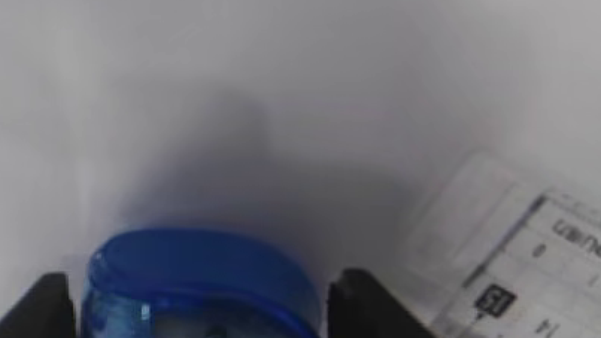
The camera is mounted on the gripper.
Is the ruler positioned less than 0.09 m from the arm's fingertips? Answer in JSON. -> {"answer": true}
